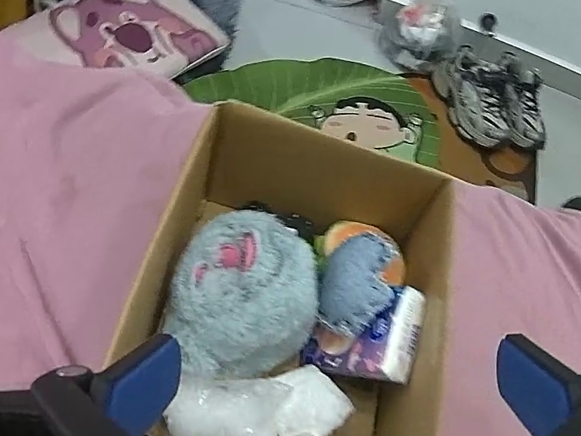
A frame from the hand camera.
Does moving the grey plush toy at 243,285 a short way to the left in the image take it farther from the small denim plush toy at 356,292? yes
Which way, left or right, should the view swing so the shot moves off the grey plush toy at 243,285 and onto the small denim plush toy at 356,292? right
